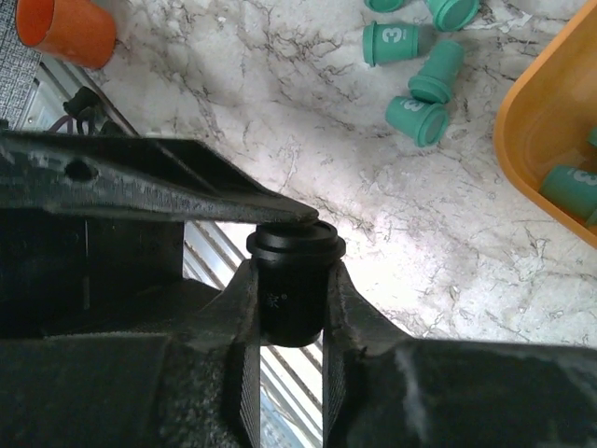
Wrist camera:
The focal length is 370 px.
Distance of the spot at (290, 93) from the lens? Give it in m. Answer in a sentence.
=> The depth is 0.370 m.
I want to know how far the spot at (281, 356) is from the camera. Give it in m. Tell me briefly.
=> Around 0.076 m.
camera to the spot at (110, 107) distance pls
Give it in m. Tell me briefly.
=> Maybe 0.507 m.
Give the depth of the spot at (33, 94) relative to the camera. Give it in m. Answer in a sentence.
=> It's roughly 0.606 m from the lens.
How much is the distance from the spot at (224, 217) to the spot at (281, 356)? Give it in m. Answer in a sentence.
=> My estimate is 0.064 m.
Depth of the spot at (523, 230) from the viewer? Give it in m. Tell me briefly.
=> 0.277 m, roughly.
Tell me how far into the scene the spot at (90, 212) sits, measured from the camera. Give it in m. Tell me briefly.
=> Maybe 0.123 m.
